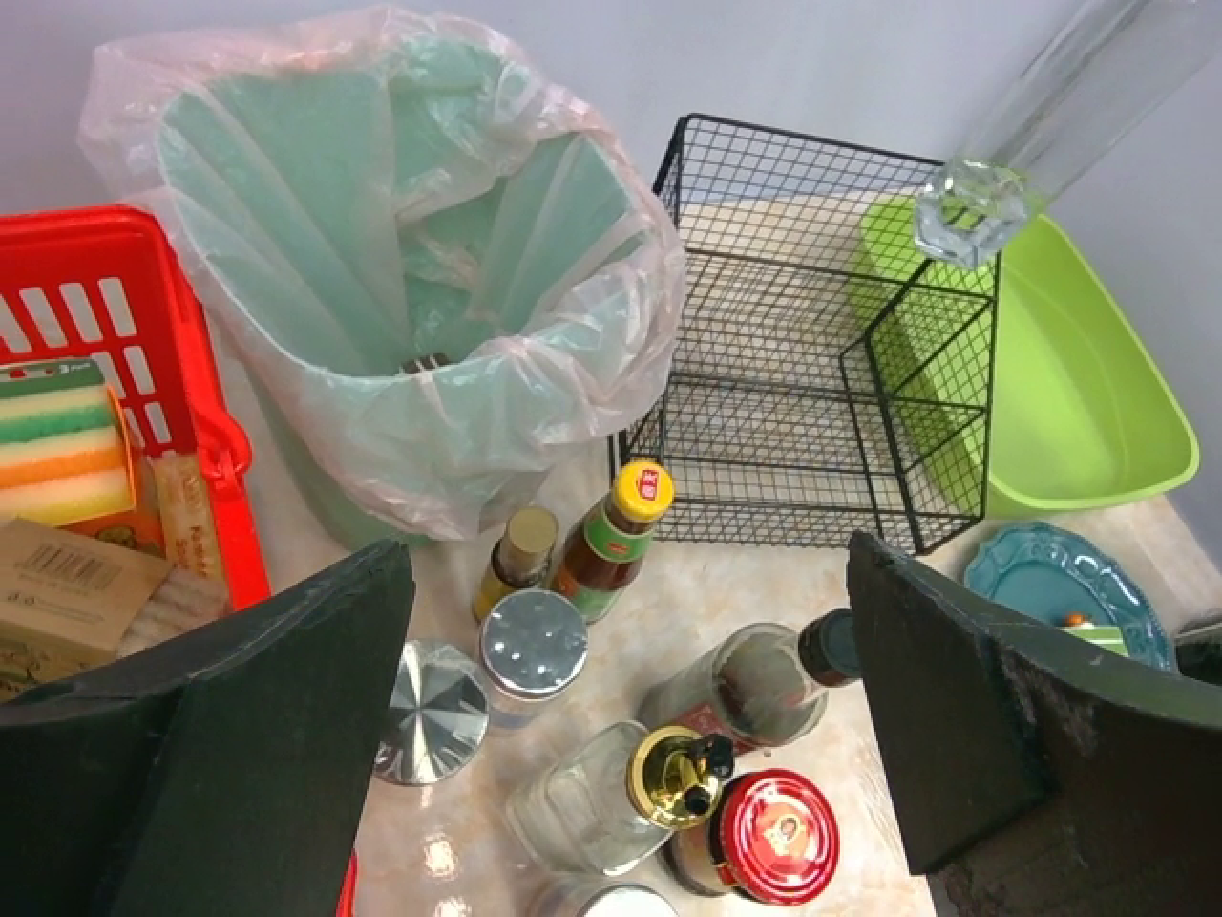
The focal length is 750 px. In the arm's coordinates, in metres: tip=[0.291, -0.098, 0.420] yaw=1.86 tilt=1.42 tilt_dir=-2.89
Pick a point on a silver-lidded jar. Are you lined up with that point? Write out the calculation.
Silver-lidded jar: at (531, 635)
Going straight down, the gripper lands at: (481, 802)
Gap right in the image ~ 0.009 m
Gap up in the image ~ 0.065 m
Image right, in the arm's axes = (cos(yaw), sin(yaw)) = (cos(1.86), sin(1.86)) = (-0.285, 0.958)
Image up, in the arm's axes = (-sin(yaw), cos(yaw)) = (-0.958, -0.285)
Move = gap right * image right + gap up * image up = 0.009 * (-0.285, 0.958) + 0.065 * (-0.958, -0.285) = (-0.065, -0.010) m
Goal = tip + move = (0.291, -0.098) + (-0.065, -0.010) = (0.226, -0.108) m
Distance to move = sqrt((-0.065)**2 + (-0.010)**2) = 0.066 m
Lined up (within 0.02 m)? 0.066 >= 0.02, so no
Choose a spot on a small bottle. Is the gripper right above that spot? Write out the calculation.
Small bottle: at (757, 692)
Going straight down, the gripper lands at: (481, 802)
Gap right in the image ~ 0.123 m
Gap up in the image ~ 0.037 m
Image right, in the arm's axes = (cos(yaw), sin(yaw)) = (cos(1.86), sin(1.86)) = (-0.285, 0.958)
Image up, in the arm's axes = (-sin(yaw), cos(yaw)) = (-0.958, -0.285)
Move = gap right * image right + gap up * image up = 0.123 * (-0.285, 0.958) + 0.037 * (-0.958, -0.285) = (-0.071, 0.107) m
Goal = tip + move = (0.291, -0.098) + (-0.071, 0.107) = (0.220, 0.009) m
Distance to move = sqrt((-0.071)**2 + 0.107**2) = 0.128 m
Lined up (within 0.02 m)? 0.128 >= 0.02, so no
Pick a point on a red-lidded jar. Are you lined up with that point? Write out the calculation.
Red-lidded jar: at (766, 849)
Going straight down, the gripper lands at: (481, 802)
Gap right in the image ~ 0.141 m
Gap up in the image ~ -0.031 m
Image right, in the arm's axes = (cos(yaw), sin(yaw)) = (cos(1.86), sin(1.86)) = (-0.285, 0.958)
Image up, in the arm's axes = (-sin(yaw), cos(yaw)) = (-0.958, -0.285)
Move = gap right * image right + gap up * image up = 0.141 * (-0.285, 0.958) + (-0.031) * (-0.958, -0.285) = (-0.010, 0.144) m
Goal = tip + move = (0.291, -0.098) + (-0.010, 0.144) = (0.281, 0.046) m
Distance to move = sqrt((-0.010)**2 + 0.144**2) = 0.144 m
Lined up (within 0.02 m)? 0.144 >= 0.02, so no
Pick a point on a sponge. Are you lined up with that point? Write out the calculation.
Sponge: at (65, 476)
Going straight down, the gripper lands at: (481, 802)
Gap right in the image ~ -0.240 m
Gap up in the image ~ 0.129 m
Image right, in the arm's axes = (cos(yaw), sin(yaw)) = (cos(1.86), sin(1.86)) = (-0.285, 0.958)
Image up, in the arm's axes = (-sin(yaw), cos(yaw)) = (-0.958, -0.285)
Move = gap right * image right + gap up * image up = -0.240 * (-0.285, 0.958) + 0.129 * (-0.958, -0.285) = (-0.055, -0.267) m
Goal = tip + move = (0.291, -0.098) + (-0.055, -0.267) = (0.236, -0.365) m
Distance to move = sqrt((-0.055)**2 + (-0.267)**2) = 0.273 m
Lined up (within 0.02 m)? 0.273 >= 0.02, so no
